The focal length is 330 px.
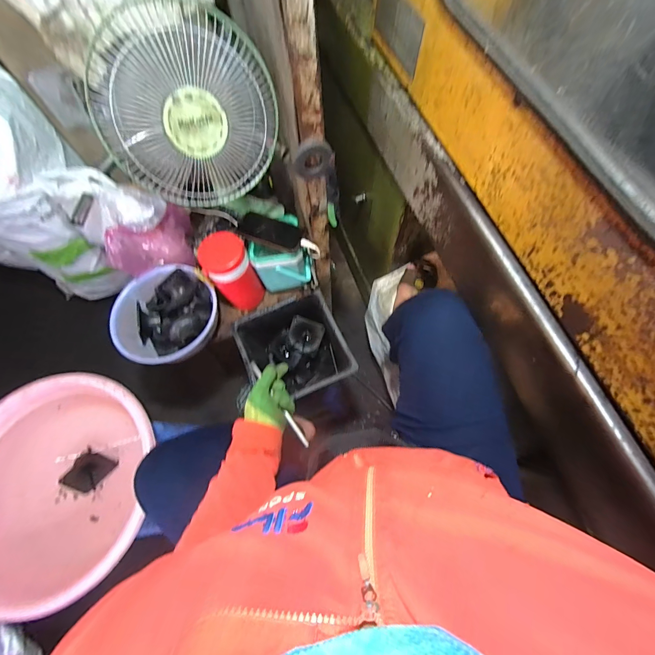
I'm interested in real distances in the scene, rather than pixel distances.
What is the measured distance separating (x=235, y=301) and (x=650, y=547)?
0.86m

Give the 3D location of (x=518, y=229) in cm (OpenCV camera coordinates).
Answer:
(25.9, -13.3, 45.4)

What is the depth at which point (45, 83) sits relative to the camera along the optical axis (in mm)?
839

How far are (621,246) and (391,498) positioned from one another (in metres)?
0.33

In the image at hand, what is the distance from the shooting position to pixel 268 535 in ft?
0.91

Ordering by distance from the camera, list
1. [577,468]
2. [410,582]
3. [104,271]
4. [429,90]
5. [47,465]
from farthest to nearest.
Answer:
[104,271]
[47,465]
[429,90]
[577,468]
[410,582]

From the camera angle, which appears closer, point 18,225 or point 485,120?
point 485,120

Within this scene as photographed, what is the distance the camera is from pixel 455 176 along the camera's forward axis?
21.62 inches

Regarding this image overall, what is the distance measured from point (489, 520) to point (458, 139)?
0.52 m

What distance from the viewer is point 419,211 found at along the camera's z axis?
668 mm

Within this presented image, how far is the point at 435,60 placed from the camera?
0.51 m

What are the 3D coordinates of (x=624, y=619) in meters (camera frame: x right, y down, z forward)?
(0.162, 0.160, 0.183)

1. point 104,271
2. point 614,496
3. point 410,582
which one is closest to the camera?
point 410,582

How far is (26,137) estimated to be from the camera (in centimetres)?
83.1

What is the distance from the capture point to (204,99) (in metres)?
0.61

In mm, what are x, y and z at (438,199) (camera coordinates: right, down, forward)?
(197, -227, 594)

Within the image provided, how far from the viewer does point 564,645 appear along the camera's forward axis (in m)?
0.18

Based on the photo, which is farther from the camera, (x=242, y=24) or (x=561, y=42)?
(x=242, y=24)

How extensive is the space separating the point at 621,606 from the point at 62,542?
0.96m

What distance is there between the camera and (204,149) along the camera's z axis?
26.25 inches

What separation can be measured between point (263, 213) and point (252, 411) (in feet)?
2.02

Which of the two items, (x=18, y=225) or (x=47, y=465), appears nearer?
(x=47, y=465)

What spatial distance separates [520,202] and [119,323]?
0.91 m
